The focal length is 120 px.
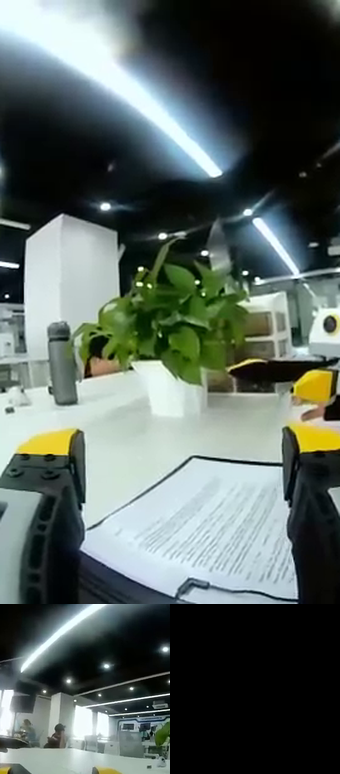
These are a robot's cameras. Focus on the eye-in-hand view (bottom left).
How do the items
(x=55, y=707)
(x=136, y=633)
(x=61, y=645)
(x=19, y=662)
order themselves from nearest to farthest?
1. (x=19, y=662)
2. (x=136, y=633)
3. (x=61, y=645)
4. (x=55, y=707)

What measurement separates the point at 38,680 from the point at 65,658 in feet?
5.152

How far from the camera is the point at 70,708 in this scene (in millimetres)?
5077

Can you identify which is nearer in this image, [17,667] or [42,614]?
[17,667]

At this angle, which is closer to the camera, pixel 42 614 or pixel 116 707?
pixel 42 614

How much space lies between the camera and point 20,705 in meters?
2.023

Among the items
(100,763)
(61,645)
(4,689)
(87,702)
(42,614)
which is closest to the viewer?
(100,763)

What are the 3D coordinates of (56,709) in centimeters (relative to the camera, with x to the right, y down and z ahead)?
(-115.9, 83.6, 473.1)

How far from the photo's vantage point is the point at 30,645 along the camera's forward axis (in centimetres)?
258.8

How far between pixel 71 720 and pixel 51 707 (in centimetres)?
104.8

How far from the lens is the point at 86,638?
2.634 meters

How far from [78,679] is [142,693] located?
3.000 meters

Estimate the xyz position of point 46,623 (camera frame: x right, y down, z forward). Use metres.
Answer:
(-0.683, -1.399, 2.133)

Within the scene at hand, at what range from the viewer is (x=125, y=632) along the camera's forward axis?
238.1 centimetres

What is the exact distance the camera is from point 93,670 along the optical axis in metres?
3.753

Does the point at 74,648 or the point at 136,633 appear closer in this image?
the point at 136,633

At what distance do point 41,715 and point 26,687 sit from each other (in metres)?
1.399

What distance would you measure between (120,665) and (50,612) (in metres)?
2.369

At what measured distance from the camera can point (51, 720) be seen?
467.7cm

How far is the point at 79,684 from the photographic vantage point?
14.603 feet

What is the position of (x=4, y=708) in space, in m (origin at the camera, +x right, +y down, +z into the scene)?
(-0.740, 0.164, 0.910)

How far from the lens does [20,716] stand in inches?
162.97

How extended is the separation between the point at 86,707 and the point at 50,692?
2238 millimetres
